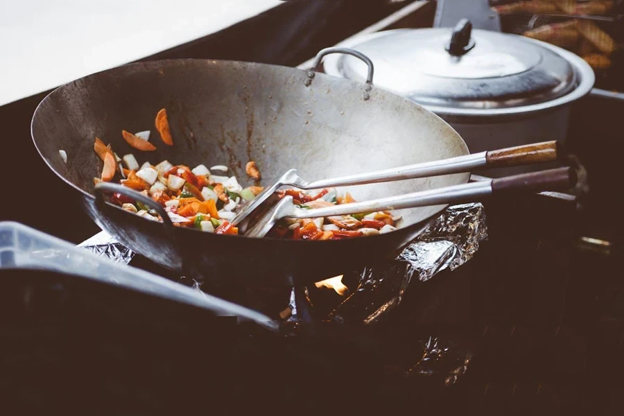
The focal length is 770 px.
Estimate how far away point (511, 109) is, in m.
1.13
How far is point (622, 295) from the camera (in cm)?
151.4
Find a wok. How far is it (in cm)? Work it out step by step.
Location: (239, 137)
Opposite edges: (35, 134), (468, 175)
Size in pixels = √((468 − 35)² + (175 − 134)²) = 435 px
True size ≈ 59.3 cm
Depth = focal length × true size ÷ size in pixels = 770 × 59.3 ÷ 435 = 105.0 cm
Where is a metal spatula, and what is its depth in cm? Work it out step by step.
Location: (422, 197)
Opposite edges: (250, 225), (575, 175)
Size in pixels = √((575 − 250)² + (225 − 175)²) = 329 px
True size ≈ 33.5 cm
Depth = focal length × true size ÷ size in pixels = 770 × 33.5 ÷ 329 = 78.4 cm
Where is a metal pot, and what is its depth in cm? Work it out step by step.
Location: (475, 82)
Opposite edges: (328, 57), (582, 96)
Size in pixels = √((582 − 328)² + (96 − 57)²) = 257 px
True size ≈ 39.8 cm
Depth = focal length × true size ÷ size in pixels = 770 × 39.8 ÷ 257 = 119.2 cm
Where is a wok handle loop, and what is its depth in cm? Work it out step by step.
Location: (132, 195)
Opposite edges: (96, 184), (172, 222)
Size in pixels = √((172 − 96)² + (222 − 184)²) = 85 px
True size ≈ 8.3 cm
Depth = focal length × true size ÷ size in pixels = 770 × 8.3 ÷ 85 = 75.2 cm
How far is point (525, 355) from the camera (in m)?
1.15
